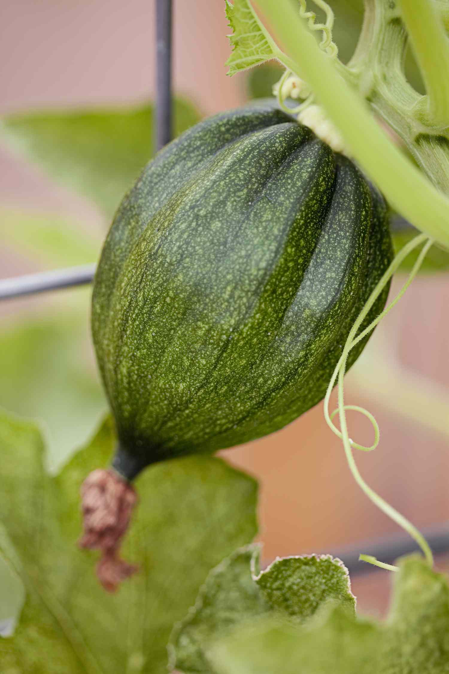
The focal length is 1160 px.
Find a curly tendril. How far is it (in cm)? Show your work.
Position in the image: (364, 412)
Edge pixels: (369, 563), (415, 236)
Size in the image = sqrt((415 - 369)**2 + (563 - 236)**2) = 330 px
Physical size ~ 9.3 cm
Distance = focal length * physical size / size in the image = 1160 * 9.3 / 330 = 32.7 cm
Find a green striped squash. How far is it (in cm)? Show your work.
Position in the image: (232, 285)
Edge pixels: (133, 476), (310, 131)
Size in the image = sqrt((310 - 133)**2 + (476 - 131)**2) = 388 px
Physical size ~ 11.2 cm
Distance = focal length * physical size / size in the image = 1160 * 11.2 / 388 = 33.5 cm
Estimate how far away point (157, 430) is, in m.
0.358
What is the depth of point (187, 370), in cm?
33.5
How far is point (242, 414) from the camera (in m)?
0.341
